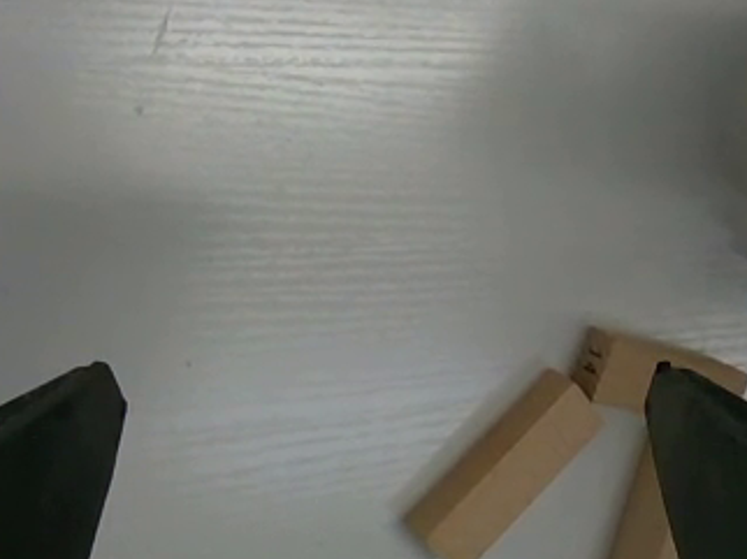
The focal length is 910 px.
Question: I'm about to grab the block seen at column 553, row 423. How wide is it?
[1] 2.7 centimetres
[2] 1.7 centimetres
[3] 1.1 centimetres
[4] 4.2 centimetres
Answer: 1

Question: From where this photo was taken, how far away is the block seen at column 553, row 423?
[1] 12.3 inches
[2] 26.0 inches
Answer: 1

